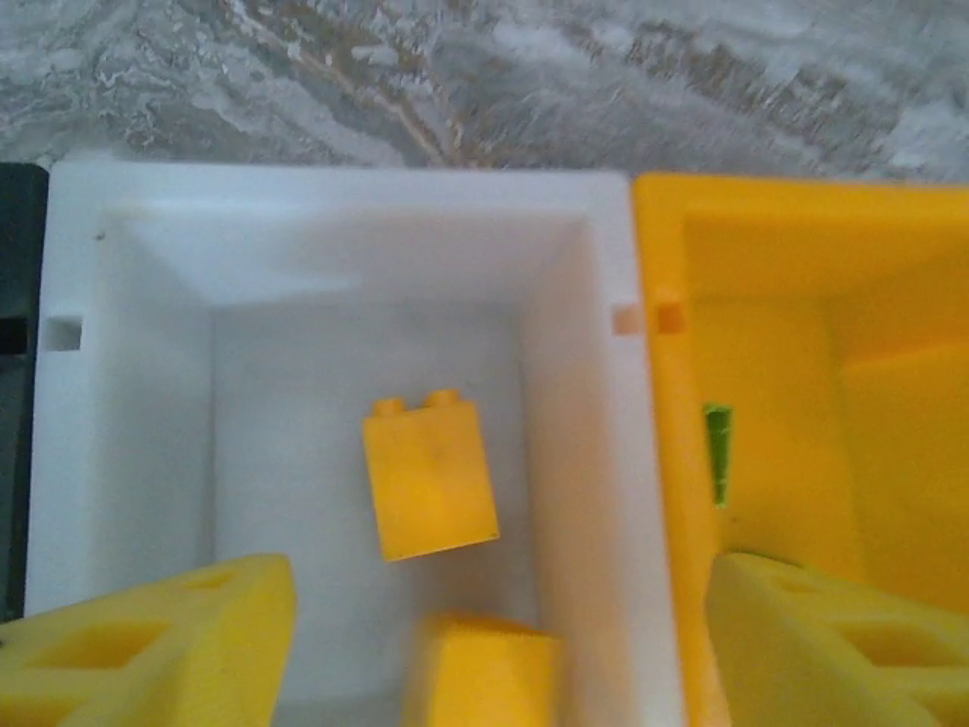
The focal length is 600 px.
<question>Is the black bin seen at [14, 303] closest to the left or right edge of the photo?</question>
<answer>left</answer>
<question>Which side should I shove the black bin seen at [14, 303] from, left or right, so it slides out of the frame across the more distant side edge?</question>
<answer>left</answer>
